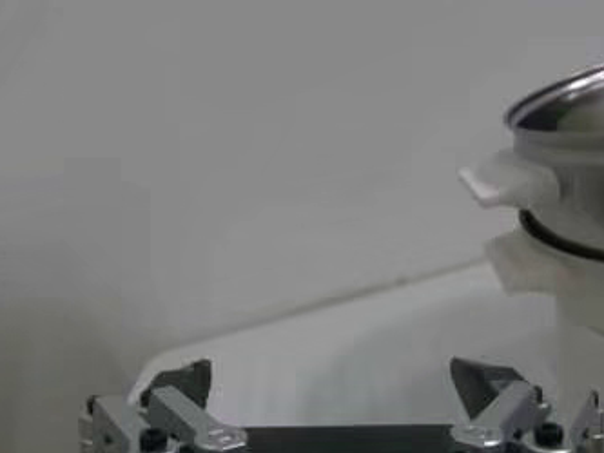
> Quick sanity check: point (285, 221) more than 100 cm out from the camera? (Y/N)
N
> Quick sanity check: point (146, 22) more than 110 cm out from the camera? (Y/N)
N
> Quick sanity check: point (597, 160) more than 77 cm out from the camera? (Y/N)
N
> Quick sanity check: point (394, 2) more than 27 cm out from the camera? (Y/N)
Y
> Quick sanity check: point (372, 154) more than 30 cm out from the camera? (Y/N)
Y
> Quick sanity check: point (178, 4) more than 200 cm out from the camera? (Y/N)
N
